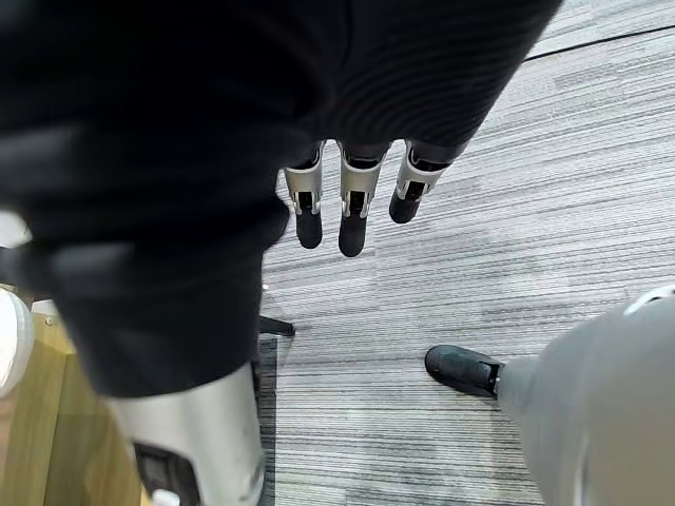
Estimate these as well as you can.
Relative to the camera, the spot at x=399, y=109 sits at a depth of 6 cm.
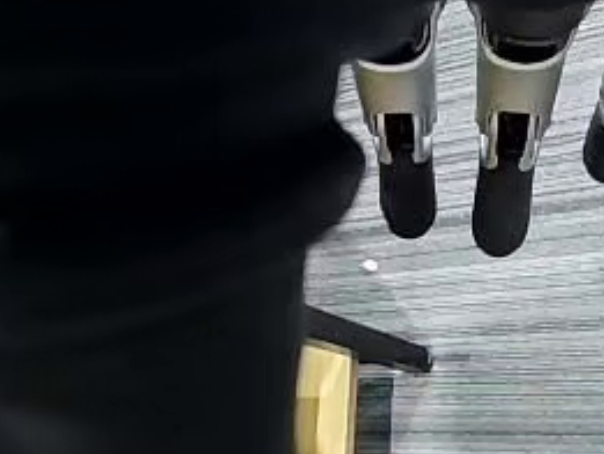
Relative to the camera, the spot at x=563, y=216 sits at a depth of 63 cm.
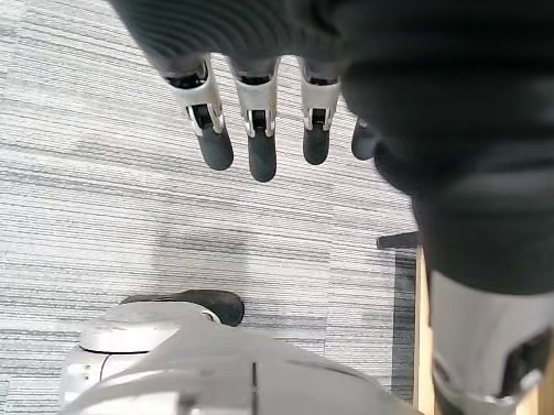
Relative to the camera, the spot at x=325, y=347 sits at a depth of 60 cm.
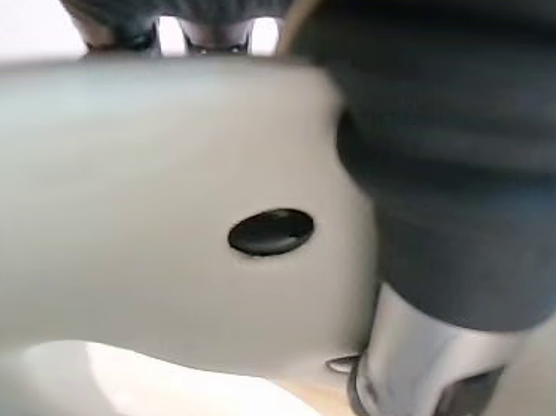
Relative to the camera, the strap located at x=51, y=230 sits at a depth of 6 cm.
